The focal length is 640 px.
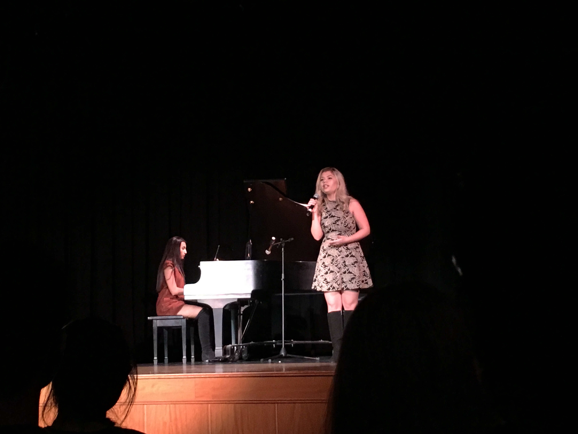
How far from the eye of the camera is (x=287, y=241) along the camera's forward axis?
210 inches

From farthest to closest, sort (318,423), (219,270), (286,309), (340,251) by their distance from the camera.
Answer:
(286,309) → (219,270) → (340,251) → (318,423)

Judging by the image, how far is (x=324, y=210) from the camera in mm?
4691

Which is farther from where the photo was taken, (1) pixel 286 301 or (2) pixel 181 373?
(1) pixel 286 301

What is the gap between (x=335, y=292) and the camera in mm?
4547

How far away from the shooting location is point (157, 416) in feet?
10.1

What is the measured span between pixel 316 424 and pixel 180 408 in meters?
0.68

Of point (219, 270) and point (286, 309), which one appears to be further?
point (286, 309)

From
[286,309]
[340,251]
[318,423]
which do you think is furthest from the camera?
[286,309]

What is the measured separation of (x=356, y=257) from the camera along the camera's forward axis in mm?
4574

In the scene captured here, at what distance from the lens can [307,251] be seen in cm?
583

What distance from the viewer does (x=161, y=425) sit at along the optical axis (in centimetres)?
305

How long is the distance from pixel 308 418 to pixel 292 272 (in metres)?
2.65

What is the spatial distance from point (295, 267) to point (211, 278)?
2.42 ft

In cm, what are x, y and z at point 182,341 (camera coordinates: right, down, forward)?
(-98, 115, 584)

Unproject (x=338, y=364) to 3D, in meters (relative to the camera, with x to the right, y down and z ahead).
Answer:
(0.08, 0.23, 1.00)

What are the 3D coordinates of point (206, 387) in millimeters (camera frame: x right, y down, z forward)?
(-405, 833, 3109)

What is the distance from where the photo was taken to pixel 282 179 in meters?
5.44

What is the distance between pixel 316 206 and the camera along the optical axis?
15.6 feet

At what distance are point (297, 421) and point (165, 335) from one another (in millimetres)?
3121

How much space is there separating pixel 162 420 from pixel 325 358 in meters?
2.52

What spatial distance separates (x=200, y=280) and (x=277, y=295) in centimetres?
129
